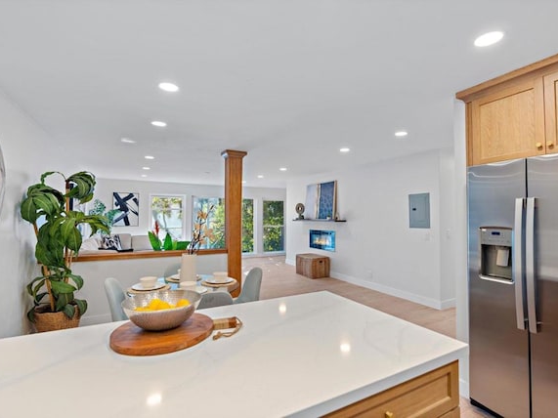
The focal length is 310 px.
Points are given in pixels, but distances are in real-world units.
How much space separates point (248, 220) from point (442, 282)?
6.50 metres

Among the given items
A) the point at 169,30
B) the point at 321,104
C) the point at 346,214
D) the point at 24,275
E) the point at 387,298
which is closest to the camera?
the point at 169,30

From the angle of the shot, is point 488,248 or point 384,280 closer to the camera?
point 488,248

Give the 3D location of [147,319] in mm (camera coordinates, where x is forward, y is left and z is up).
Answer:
(1178, 502, -423)

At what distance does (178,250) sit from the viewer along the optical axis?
438cm

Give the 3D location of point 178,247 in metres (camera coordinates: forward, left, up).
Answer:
(4.45, 1.45, -0.56)

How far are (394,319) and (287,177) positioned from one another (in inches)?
248

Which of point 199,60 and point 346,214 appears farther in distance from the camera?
point 346,214

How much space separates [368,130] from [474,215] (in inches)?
62.7

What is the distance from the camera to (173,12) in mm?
1467

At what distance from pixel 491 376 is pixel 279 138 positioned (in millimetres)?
3028

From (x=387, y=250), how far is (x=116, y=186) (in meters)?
7.05

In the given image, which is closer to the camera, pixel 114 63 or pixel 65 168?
pixel 114 63

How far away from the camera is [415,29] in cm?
157

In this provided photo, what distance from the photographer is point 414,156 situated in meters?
4.79

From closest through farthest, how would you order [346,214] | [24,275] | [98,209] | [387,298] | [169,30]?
[169,30] → [24,275] → [387,298] → [346,214] → [98,209]

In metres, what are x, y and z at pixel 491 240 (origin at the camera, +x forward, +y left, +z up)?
(2.10, -1.48, -0.22)

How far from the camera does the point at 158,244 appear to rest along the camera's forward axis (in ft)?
13.6

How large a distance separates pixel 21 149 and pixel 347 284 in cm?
526

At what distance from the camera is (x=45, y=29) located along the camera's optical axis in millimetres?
1636

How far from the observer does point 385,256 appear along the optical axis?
537 centimetres

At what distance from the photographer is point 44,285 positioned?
346 centimetres

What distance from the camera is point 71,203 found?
585 cm
